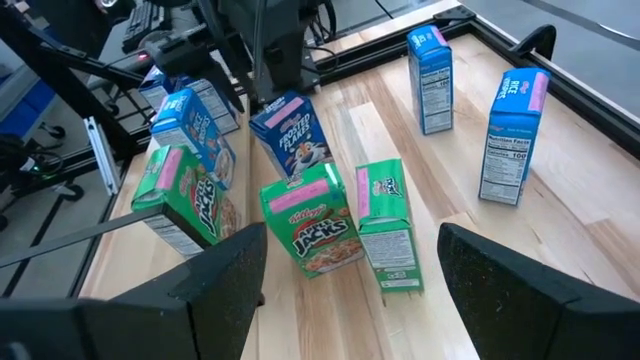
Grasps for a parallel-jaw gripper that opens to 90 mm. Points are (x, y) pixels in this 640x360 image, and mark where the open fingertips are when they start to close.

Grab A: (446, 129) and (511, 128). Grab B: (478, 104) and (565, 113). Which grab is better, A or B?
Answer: B

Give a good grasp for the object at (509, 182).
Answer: [[483, 114], [554, 120]]

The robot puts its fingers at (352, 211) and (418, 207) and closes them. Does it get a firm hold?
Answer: Yes

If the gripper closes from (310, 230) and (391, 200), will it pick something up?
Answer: No

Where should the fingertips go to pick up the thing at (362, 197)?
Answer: [[352, 217], [420, 206]]

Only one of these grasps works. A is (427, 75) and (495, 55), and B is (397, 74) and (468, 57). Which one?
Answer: B

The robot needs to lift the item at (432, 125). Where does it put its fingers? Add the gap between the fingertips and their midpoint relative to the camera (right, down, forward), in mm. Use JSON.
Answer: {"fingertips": [[403, 71], [456, 55]], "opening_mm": 69, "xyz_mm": [137, -152, 413]}

